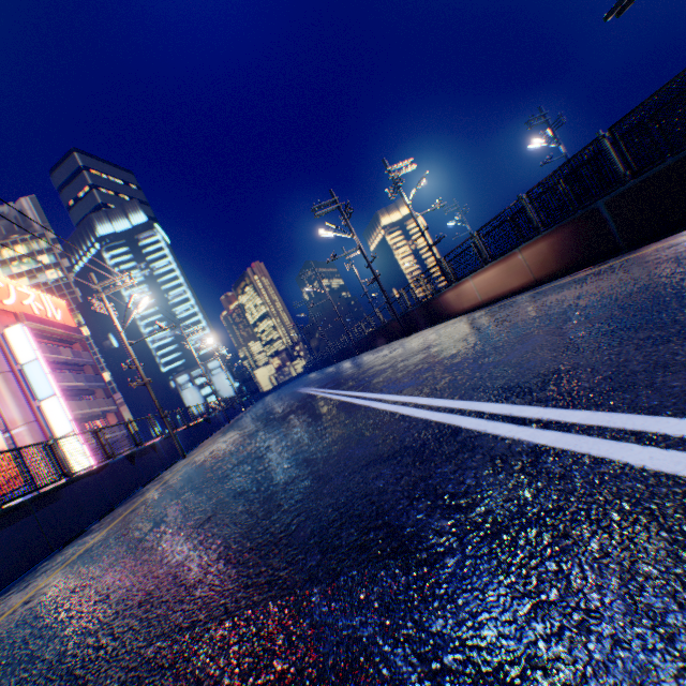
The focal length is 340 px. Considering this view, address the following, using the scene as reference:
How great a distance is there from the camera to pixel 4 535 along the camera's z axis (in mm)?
6668

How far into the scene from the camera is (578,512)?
1.37 metres

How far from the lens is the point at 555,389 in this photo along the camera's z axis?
8.55 ft

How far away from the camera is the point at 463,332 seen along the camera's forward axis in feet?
28.8

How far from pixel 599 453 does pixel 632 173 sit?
28.1 feet

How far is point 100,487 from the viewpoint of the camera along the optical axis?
10.1 metres

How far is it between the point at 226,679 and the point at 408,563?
91 centimetres

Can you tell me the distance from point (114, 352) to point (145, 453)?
76.6 metres

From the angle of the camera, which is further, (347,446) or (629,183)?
(629,183)

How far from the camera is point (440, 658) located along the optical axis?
3.57ft

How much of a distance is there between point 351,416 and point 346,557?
3769mm

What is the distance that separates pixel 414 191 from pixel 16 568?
22.5 meters

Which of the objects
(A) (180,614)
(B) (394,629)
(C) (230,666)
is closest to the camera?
(B) (394,629)

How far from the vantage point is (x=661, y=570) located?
101cm

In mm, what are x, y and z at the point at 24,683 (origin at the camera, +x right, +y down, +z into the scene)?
(-2192, 2339, 2357)

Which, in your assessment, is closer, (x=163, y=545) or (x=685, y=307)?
(x=685, y=307)

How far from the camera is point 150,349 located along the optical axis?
257 ft

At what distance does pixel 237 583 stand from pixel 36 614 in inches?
135

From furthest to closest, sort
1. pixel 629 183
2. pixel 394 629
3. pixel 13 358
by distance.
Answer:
pixel 13 358 → pixel 629 183 → pixel 394 629

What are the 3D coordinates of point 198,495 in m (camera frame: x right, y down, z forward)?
(-2.38, 2.52, 5.66)

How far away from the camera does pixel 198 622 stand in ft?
6.54

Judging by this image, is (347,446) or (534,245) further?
(534,245)

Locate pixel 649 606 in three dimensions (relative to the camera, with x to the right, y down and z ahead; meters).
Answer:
(0.84, 0.72, 0.94)
